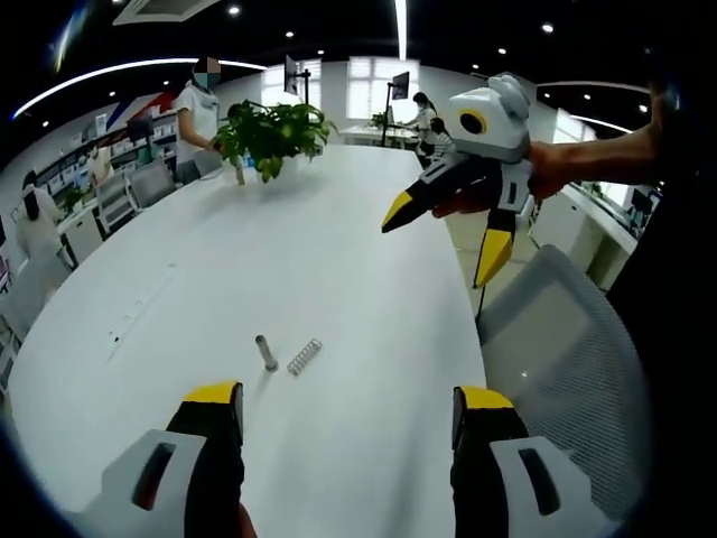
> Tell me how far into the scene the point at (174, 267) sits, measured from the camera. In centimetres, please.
Roughly 41 centimetres.
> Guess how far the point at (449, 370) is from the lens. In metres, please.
Approximately 0.27 metres.
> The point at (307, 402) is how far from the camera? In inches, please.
9 inches, roughly.
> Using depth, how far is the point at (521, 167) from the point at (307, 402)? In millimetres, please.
Looks like 319 millimetres.
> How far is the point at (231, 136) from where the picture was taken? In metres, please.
The point at (231, 136) sits about 0.53 metres away.
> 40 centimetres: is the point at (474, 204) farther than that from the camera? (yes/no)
no
